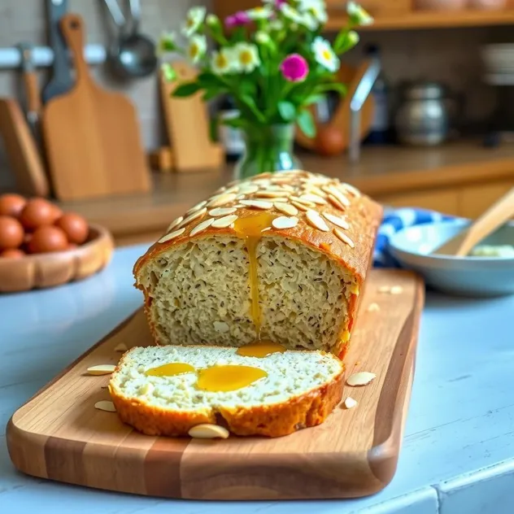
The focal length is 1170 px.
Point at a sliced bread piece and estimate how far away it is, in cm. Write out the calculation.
Pixel: (236, 409)
Edges: (109, 389), (341, 389)
Size in pixels = 341 - 109 = 232 px
Real size ≈ 11.2 cm
Distance from the camera = focal length × real size / size in pixels = 1170 × 11.2 / 232 = 56.5 cm
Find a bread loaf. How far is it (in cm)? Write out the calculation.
Pixel: (263, 266)
Edges: (145, 300), (375, 232)
Size in pixels = √((375 - 145)² + (300 - 232)²) = 240 px
Real size ≈ 13.4 cm
Distance from the camera = focal length × real size / size in pixels = 1170 × 13.4 / 240 = 65.3 cm
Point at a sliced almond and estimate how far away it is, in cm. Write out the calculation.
Pixel: (208, 432)
Edges: (188, 432), (229, 433)
Size in pixels = √((229 - 188)² + (433 - 432)²) = 41 px
Real size ≈ 1.9 cm
Distance from the camera = focal length × real size / size in pixels = 1170 × 1.9 / 41 = 54.2 cm
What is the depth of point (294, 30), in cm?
94.8
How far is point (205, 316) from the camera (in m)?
0.66
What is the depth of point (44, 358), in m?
0.69
